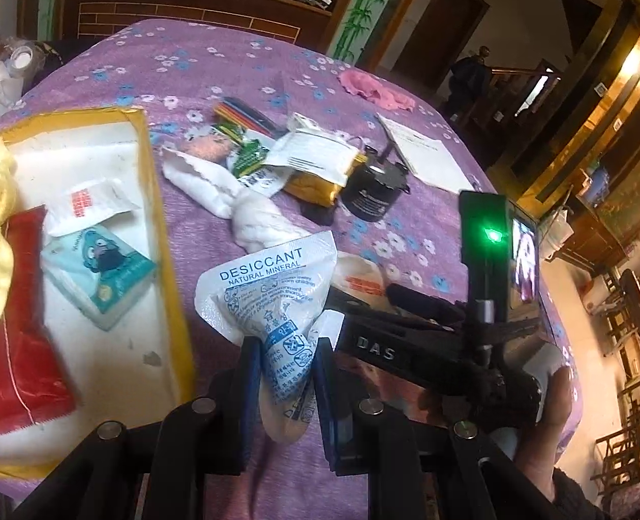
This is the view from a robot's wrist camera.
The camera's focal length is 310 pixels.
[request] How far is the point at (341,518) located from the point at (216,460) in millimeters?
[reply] 157
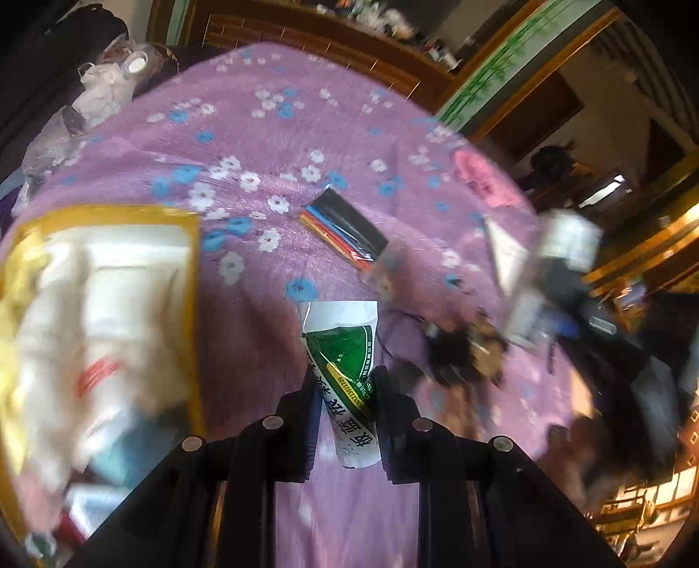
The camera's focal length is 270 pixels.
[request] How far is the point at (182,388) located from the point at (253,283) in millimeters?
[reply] 96
